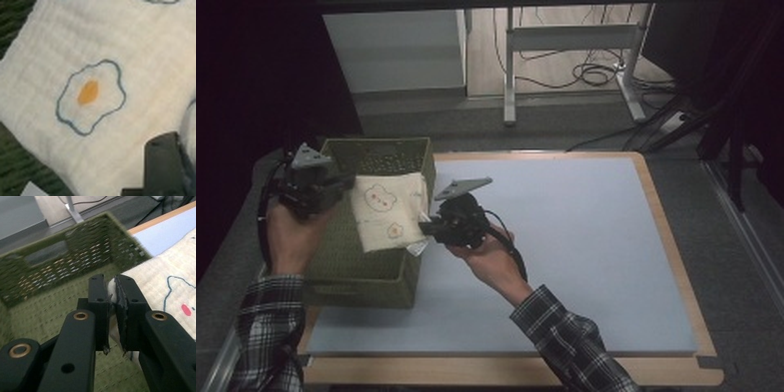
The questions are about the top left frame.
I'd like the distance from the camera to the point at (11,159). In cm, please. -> Roughly 35.1 centimetres from the viewpoint.
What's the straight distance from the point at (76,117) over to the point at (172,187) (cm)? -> Looks like 7.4 centimetres.
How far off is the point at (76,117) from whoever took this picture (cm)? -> Maybe 14.9 centimetres.
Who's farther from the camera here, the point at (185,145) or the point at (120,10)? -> The point at (120,10) is farther.
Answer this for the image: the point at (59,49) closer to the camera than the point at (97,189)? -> nope
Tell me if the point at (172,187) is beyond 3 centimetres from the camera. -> yep
